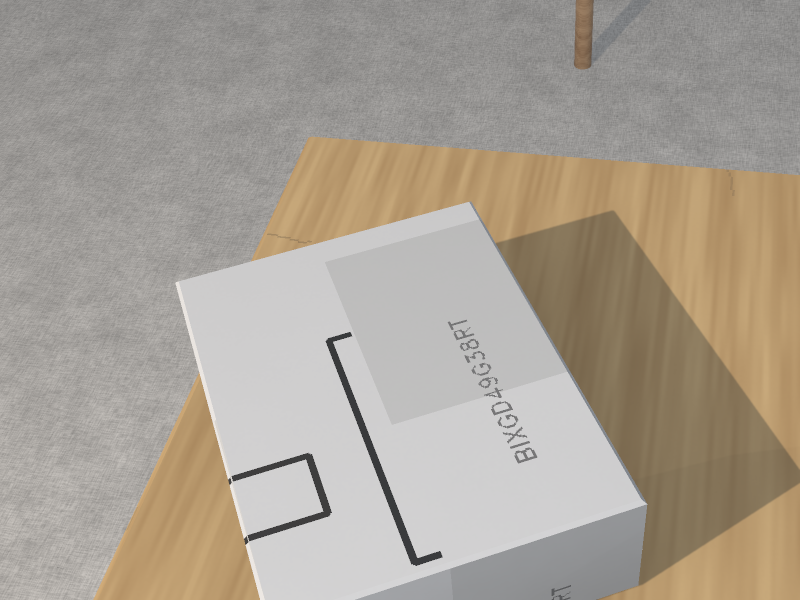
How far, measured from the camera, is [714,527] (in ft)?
0.777

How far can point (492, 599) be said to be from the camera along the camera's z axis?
215 millimetres

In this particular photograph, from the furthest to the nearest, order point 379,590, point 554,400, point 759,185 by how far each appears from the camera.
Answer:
point 759,185 → point 554,400 → point 379,590

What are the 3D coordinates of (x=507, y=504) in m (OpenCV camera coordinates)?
(0.019, 0.037, 0.211)

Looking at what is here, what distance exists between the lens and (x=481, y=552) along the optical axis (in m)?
0.204

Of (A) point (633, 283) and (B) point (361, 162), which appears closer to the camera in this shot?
(A) point (633, 283)

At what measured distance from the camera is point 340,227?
312mm

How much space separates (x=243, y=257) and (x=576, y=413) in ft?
4.795

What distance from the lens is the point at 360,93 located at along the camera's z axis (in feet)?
6.304

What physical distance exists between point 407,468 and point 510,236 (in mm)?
101

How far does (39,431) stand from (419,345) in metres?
1.313

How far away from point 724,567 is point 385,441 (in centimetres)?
7.1

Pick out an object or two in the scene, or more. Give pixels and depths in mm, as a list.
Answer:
- box (407, 424): 226 mm

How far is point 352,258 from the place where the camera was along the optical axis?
260 mm

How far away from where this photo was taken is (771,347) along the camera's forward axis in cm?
27.0

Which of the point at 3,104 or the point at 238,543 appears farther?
the point at 3,104

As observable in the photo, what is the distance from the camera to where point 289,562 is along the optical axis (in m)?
0.206

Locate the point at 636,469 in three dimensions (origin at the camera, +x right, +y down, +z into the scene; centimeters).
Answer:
(5.0, 3.6, 24.9)
